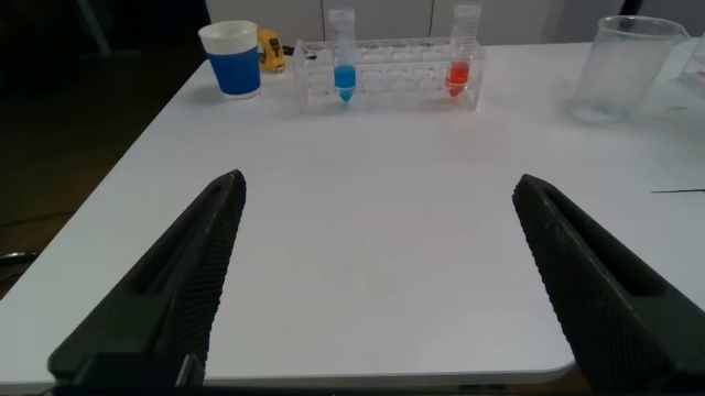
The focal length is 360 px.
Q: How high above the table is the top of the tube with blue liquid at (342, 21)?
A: It reaches 0.113 m.
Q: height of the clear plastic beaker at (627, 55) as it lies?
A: Its top is 0.100 m up.
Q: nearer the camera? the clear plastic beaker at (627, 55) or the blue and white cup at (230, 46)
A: It looks like the clear plastic beaker is nearer.
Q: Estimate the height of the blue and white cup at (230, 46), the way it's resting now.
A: I'd say 0.089 m.
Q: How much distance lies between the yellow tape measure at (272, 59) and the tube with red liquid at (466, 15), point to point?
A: It's about 0.311 m.
